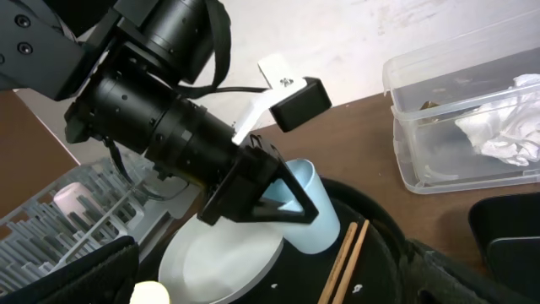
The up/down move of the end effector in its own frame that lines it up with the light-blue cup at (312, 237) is 13.0 centimeters down.
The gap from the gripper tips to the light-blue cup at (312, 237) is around 20.5 centimeters.
